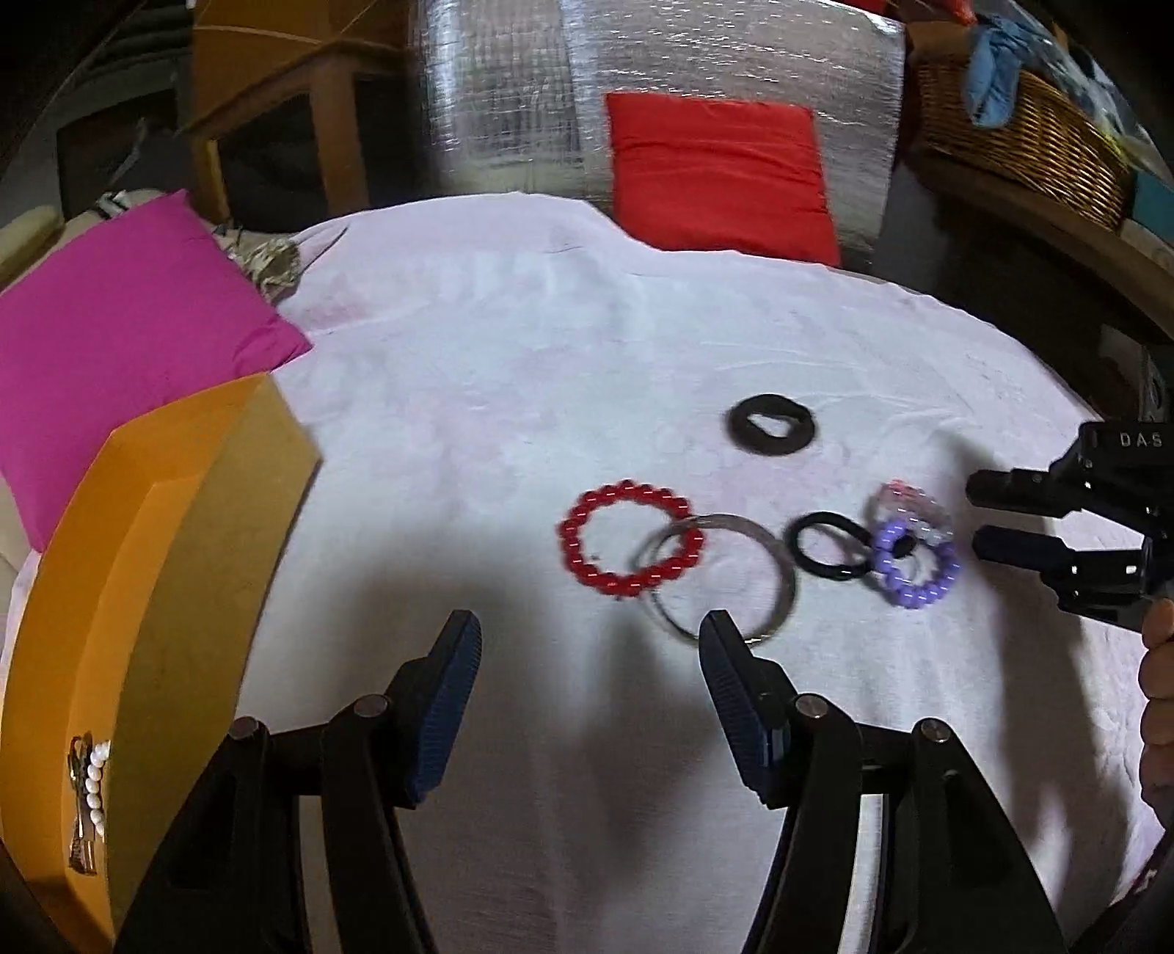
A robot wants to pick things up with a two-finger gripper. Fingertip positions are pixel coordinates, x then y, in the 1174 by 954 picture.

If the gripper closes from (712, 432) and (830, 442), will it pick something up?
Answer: Yes

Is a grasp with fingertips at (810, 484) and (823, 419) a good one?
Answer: No

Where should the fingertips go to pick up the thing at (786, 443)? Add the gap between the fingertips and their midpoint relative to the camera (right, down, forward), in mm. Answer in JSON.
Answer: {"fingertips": [[712, 434], [820, 423]], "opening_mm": 70, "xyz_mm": [100, -42, 229]}

